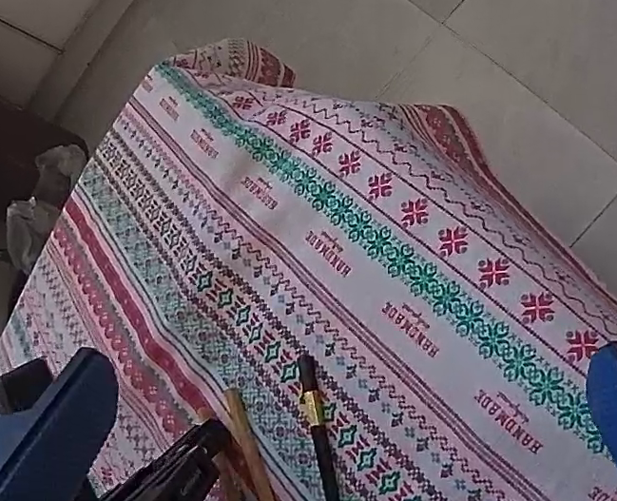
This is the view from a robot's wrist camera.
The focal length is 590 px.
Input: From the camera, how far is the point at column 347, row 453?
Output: about 0.300 m
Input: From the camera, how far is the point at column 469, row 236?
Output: about 0.286 m
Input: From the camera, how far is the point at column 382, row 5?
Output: about 0.701 m
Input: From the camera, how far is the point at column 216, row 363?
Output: about 0.376 m
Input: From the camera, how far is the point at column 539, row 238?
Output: about 0.301 m
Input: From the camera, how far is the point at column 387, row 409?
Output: about 0.292 m
